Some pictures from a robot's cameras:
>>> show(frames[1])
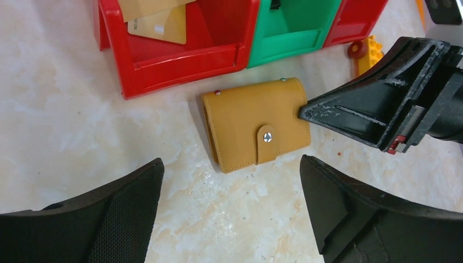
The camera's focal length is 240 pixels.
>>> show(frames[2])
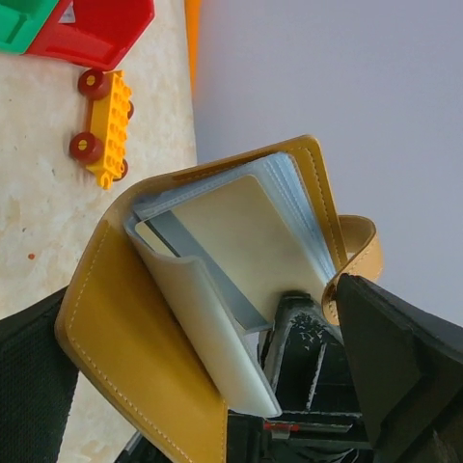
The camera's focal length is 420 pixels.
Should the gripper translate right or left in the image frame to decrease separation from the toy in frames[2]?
left

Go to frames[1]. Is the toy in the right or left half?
right

